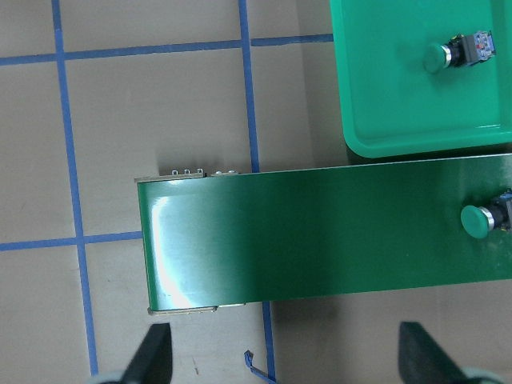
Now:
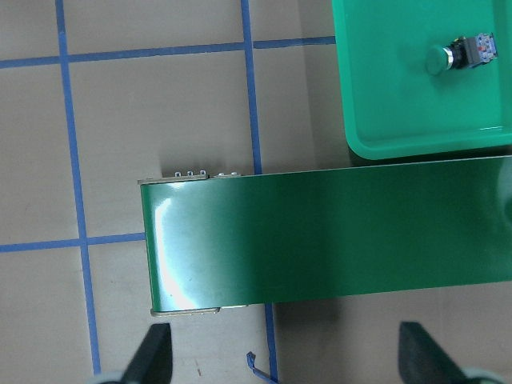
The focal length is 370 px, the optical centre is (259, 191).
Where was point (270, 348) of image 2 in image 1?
[267, 347]
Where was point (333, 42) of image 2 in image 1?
[331, 39]
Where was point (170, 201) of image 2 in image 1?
[167, 199]
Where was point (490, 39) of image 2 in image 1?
[488, 37]
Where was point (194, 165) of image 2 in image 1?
[192, 163]
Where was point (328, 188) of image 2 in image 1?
[326, 186]
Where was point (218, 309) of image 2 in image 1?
[215, 307]
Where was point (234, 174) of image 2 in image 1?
[231, 172]
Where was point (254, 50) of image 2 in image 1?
[251, 48]
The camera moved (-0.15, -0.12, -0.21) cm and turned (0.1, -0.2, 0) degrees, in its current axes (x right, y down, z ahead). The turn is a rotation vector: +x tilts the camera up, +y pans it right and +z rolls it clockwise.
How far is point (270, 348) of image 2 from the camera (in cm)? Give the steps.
Match in image 1: (267, 347)
Lens distortion: small
Without the rotation = (267, 347) rotated by (-0.1, 0.2, 0) degrees = (268, 348)
Shift in x = 268 - 270 = -2 px, too small to triangulate
Depth by eye ≈ 50.9 cm
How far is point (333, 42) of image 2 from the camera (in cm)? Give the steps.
Match in image 1: (331, 39)
Lens distortion: small
Without the rotation = (331, 39) rotated by (-0.1, 0.2, 0) degrees = (332, 40)
Shift in y = 40 - 42 = -2 px, too small to triangulate
Depth by eye ≈ 48.9 cm
